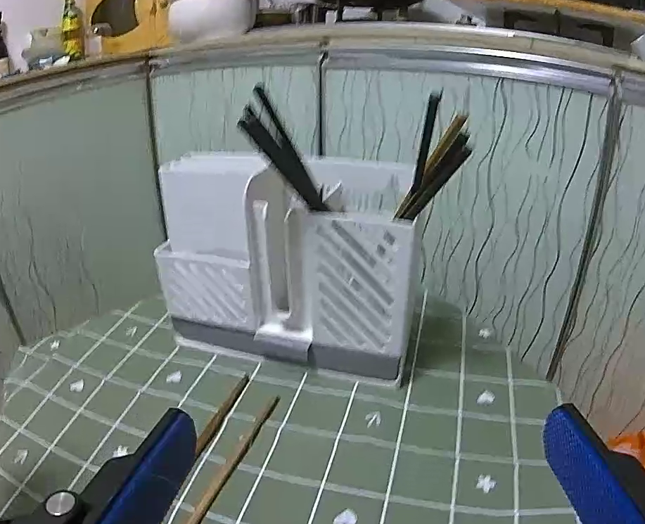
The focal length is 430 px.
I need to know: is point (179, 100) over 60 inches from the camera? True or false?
False.
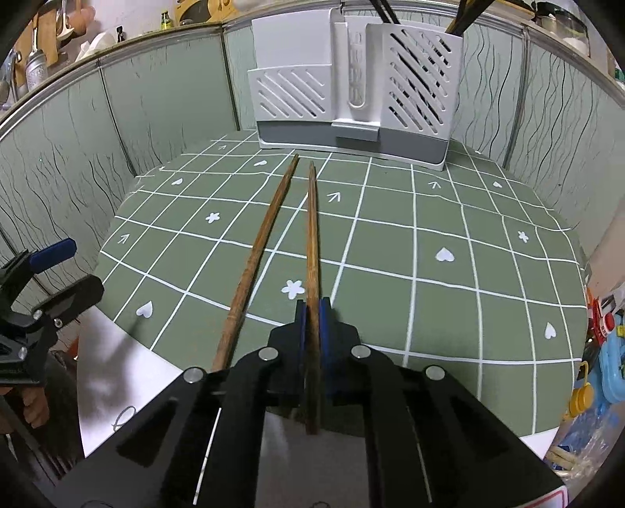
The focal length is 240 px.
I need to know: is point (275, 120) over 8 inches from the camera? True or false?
True.
